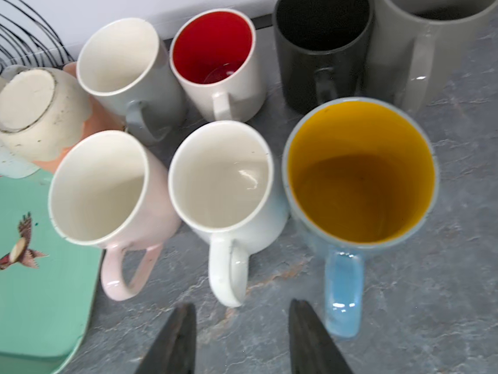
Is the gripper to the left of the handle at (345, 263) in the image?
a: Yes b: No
a
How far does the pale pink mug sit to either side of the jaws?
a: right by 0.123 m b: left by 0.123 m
b
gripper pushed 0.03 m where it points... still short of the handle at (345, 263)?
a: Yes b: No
a
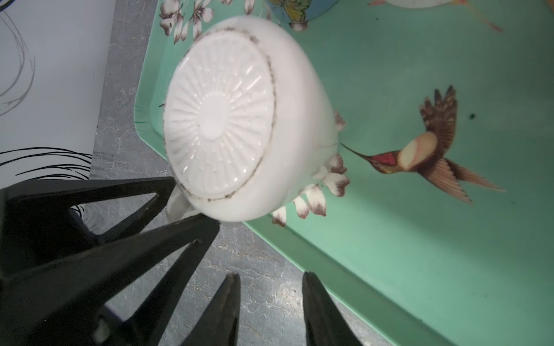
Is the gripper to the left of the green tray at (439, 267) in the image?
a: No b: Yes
b
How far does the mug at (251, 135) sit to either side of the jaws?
Left by 0.009 m.
